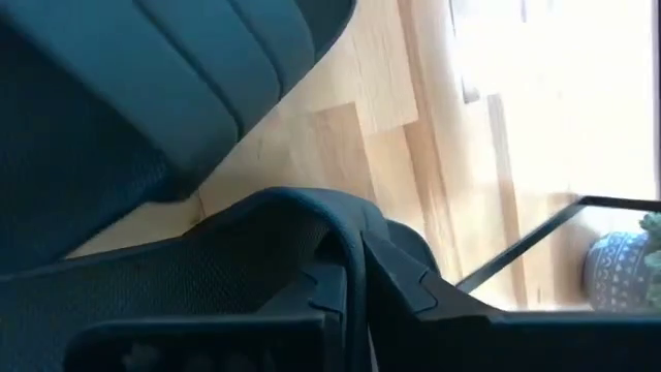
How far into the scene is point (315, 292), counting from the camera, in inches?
2.5in.
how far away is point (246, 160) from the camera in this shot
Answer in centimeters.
14.6cm.
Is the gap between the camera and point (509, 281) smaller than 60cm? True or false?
True.
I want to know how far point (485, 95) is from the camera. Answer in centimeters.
23.3cm.
